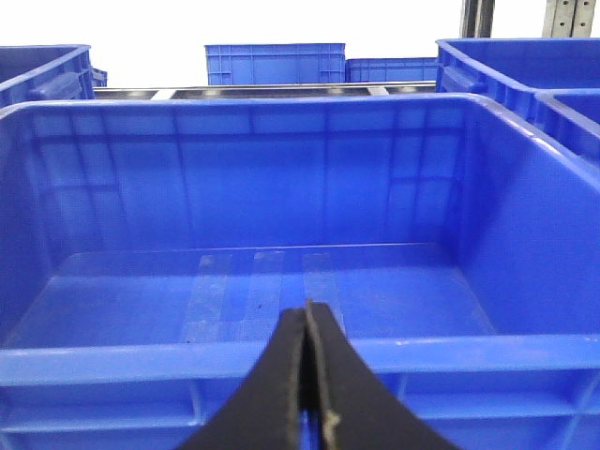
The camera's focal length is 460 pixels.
hand lateral shift for the empty box @ 281,356:
left 0.5 centimetres
the empty box @ 281,356 camera range:
8.8 centimetres
